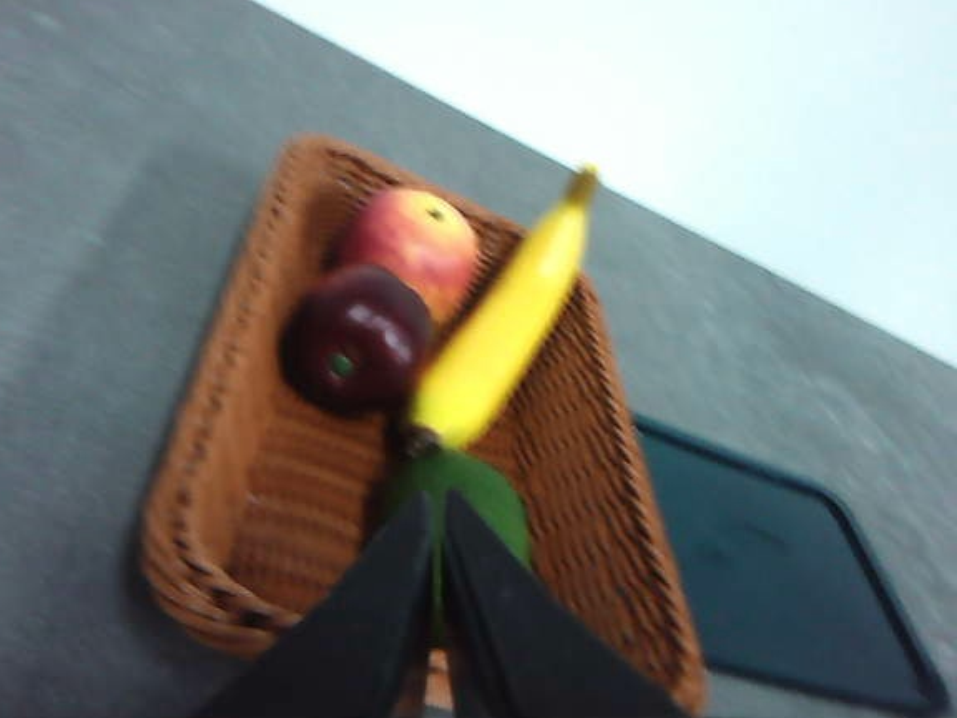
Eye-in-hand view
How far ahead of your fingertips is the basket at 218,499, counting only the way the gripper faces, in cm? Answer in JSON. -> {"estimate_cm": 10.5}
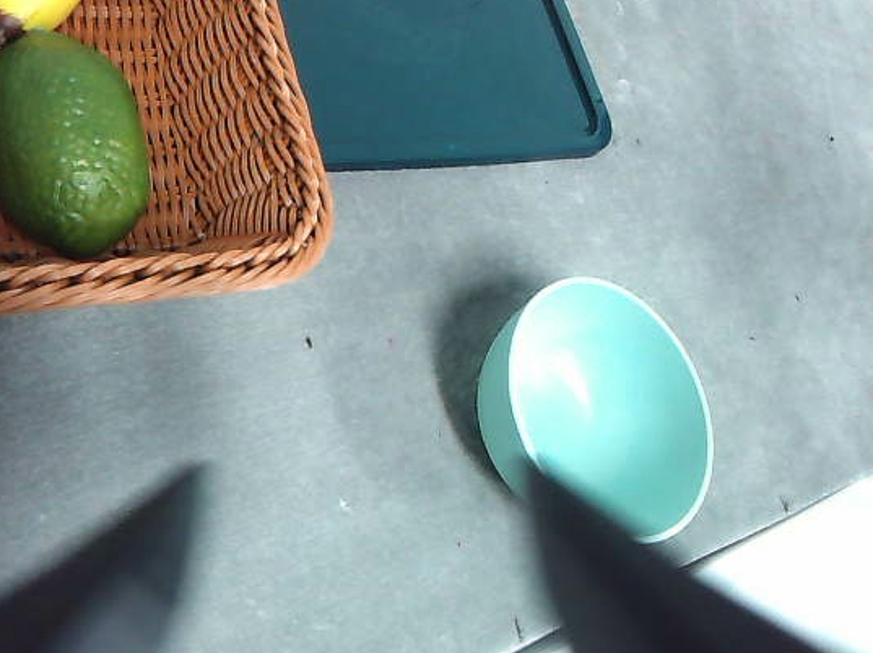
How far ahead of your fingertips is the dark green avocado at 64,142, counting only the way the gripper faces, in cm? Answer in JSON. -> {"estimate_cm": 13.9}
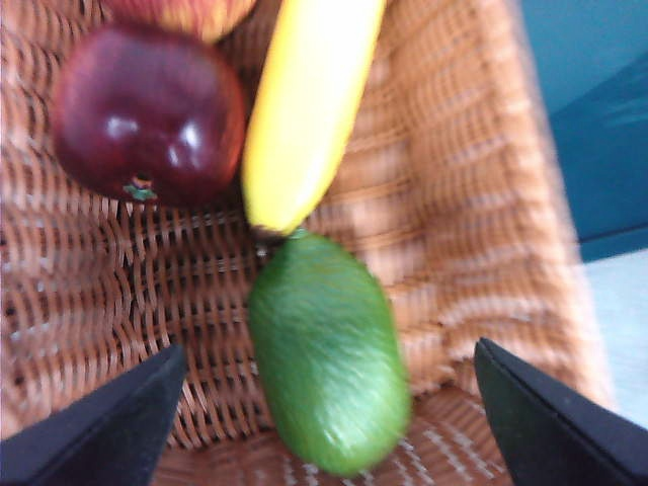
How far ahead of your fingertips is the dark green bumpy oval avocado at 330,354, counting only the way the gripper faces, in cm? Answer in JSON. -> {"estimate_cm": 2.0}
